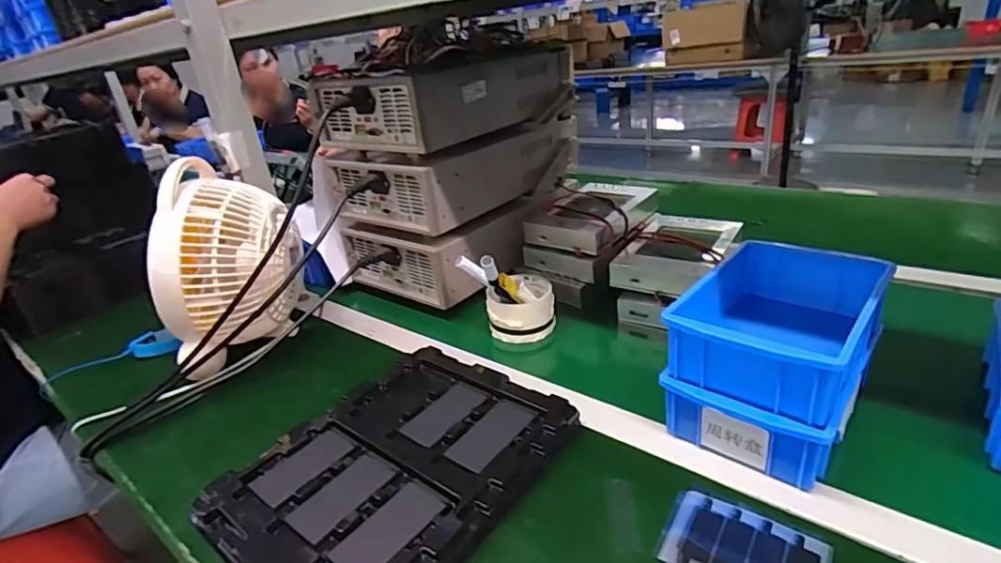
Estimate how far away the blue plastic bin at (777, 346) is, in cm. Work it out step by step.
Edge pixels: (668, 306), (864, 370)
True size: about 18.5 cm
Size in the image = sqrt((864 - 668)^2 + (370 - 306)^2) = 206 px
Focal length: about 530 px
Depth = focal length * true size / size in the image = 530 * 18.5 / 206 = 47.6 cm
